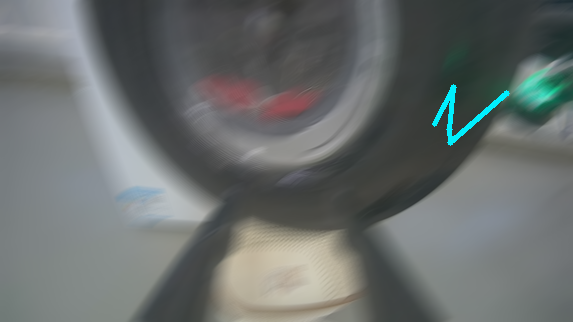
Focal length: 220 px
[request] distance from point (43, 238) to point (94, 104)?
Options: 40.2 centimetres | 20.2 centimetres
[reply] 40.2 centimetres
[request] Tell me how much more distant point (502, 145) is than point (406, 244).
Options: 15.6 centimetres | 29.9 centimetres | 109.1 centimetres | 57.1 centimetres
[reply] 57.1 centimetres
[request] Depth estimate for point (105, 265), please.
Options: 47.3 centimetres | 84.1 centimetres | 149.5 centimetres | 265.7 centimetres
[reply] 47.3 centimetres
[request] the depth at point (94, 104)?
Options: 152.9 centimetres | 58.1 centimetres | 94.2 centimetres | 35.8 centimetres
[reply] 35.8 centimetres
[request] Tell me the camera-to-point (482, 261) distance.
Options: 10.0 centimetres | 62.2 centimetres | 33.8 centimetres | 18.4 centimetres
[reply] 62.2 centimetres
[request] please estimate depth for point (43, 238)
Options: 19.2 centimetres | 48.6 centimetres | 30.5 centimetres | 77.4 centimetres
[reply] 48.6 centimetres
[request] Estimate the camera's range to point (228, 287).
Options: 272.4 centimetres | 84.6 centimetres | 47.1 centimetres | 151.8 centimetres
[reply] 47.1 centimetres
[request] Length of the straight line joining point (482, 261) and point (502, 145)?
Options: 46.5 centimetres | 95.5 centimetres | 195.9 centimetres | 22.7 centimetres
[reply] 95.5 centimetres
